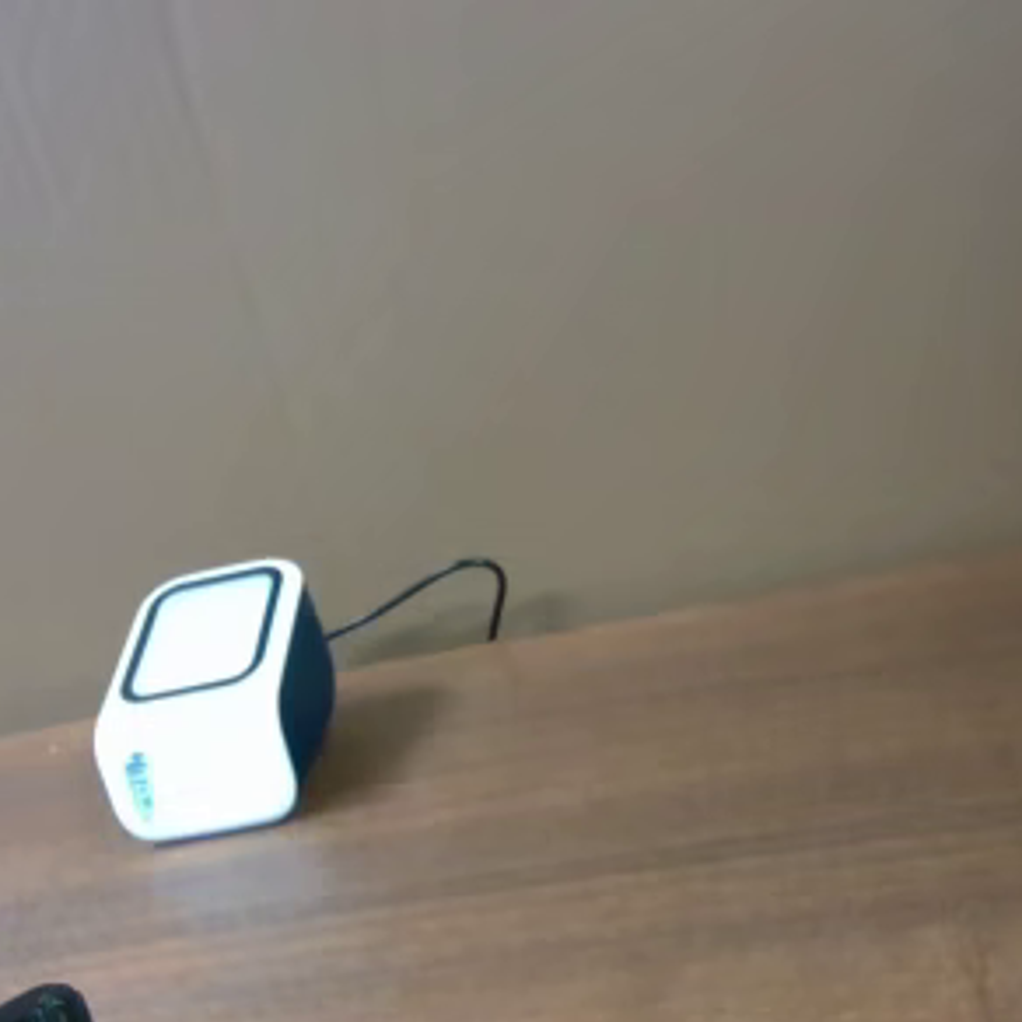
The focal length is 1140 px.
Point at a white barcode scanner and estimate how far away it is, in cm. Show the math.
Location: (218, 698)
Edges: (100, 722), (334, 678)
Apparent size = √((334 − 100)² + (722 − 678)²) = 238 px
Physical size ≈ 11.1 cm
Depth = focal length × physical size ÷ apparent size = 1140 × 11.1 ÷ 238 = 53.2 cm
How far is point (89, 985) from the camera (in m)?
0.440
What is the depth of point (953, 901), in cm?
37.7
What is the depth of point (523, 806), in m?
0.487
